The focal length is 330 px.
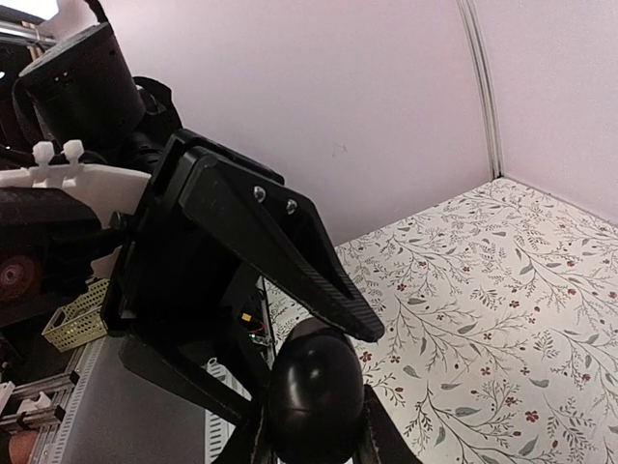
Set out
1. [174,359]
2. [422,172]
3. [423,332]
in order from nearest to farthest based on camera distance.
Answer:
[174,359] < [423,332] < [422,172]

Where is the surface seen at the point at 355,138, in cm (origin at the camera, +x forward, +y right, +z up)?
(75.6, 10.8, 21.6)

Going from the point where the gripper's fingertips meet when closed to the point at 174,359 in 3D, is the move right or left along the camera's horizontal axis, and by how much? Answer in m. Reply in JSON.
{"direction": "left", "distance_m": 0.054}

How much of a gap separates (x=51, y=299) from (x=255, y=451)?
2.89 inches

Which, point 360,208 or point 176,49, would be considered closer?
point 176,49

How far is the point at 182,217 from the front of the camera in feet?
0.375

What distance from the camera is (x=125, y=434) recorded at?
43.1cm

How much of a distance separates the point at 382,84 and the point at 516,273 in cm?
51.1

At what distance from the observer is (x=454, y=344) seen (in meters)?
0.424

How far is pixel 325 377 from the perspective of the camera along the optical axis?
6.9 cm

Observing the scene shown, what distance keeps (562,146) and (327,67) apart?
22.43 inches

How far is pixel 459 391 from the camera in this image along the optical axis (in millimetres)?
355

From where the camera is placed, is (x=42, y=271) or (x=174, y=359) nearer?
(x=42, y=271)

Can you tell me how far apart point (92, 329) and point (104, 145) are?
82.1 cm

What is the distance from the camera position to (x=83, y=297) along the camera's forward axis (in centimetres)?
87.8

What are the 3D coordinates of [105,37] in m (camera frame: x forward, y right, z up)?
(0.121, -0.100, 0.094)

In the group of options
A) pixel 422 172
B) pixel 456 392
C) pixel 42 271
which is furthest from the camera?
pixel 422 172

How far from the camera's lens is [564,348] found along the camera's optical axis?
33.4 cm

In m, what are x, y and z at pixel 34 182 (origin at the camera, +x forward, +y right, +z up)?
(0.075, -0.083, 0.014)

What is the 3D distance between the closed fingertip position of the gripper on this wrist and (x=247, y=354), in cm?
6.1

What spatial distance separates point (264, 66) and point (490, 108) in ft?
1.995

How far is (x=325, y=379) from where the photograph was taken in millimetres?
68

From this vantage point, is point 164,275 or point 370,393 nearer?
point 370,393

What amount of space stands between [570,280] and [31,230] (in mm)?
623

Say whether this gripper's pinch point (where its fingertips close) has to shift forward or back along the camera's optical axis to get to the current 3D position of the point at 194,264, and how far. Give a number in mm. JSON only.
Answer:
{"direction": "forward", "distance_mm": 38}

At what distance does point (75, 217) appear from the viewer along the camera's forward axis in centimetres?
7.7

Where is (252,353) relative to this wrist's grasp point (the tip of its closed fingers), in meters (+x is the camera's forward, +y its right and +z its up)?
(0.055, -0.029, -0.006)
